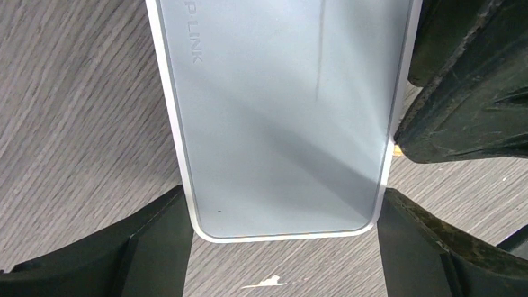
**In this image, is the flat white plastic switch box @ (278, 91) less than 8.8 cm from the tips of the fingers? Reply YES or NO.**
YES

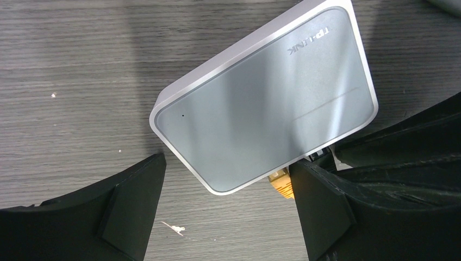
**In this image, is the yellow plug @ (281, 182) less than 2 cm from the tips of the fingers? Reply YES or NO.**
NO

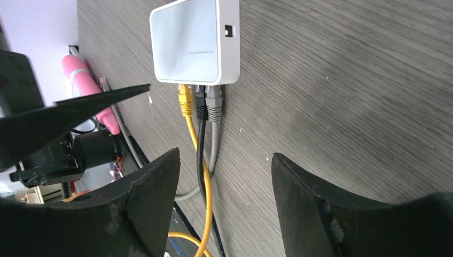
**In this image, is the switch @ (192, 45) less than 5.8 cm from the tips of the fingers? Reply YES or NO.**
NO

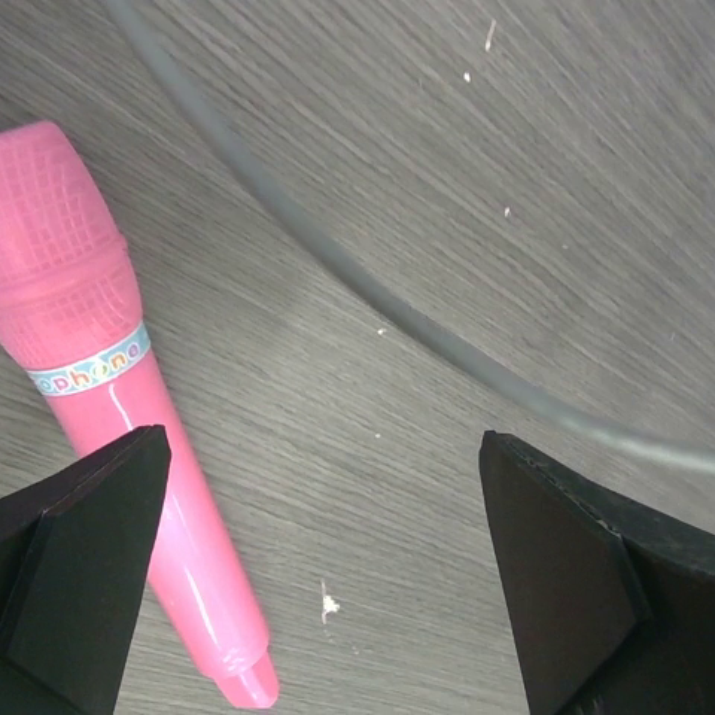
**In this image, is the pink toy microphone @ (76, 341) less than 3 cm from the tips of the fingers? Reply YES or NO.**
NO

